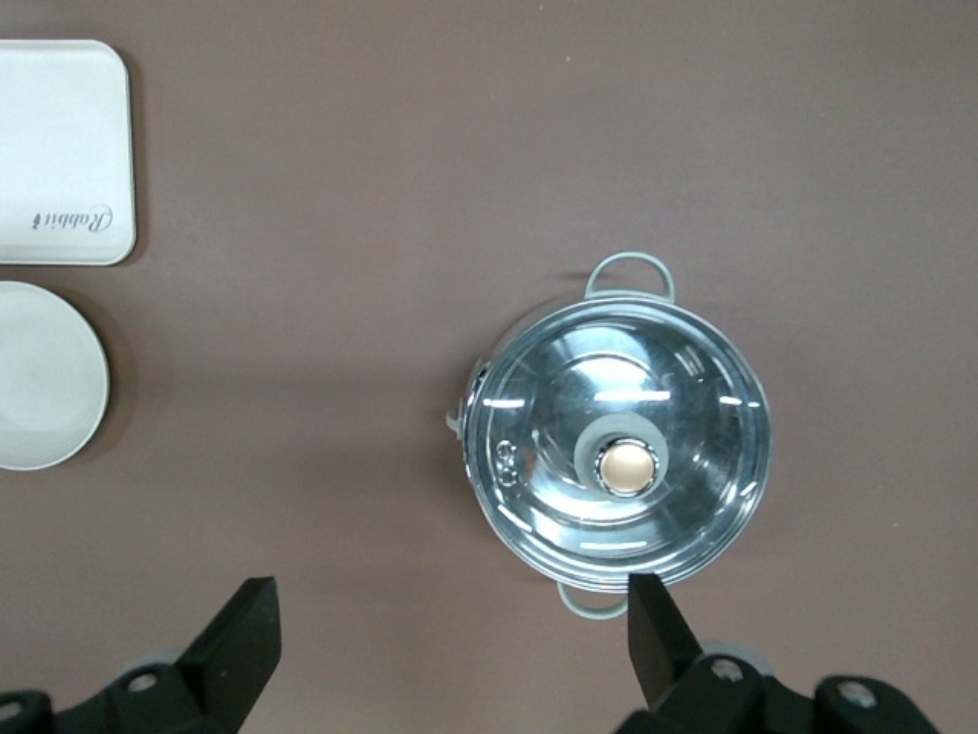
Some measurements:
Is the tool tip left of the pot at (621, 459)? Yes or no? Yes.
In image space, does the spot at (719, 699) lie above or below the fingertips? Below.
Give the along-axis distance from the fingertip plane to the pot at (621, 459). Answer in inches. 10.6 inches.
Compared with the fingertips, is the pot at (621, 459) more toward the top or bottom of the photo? Top.
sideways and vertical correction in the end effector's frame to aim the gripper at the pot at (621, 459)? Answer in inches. Right 4.3 inches, down 1.5 inches.
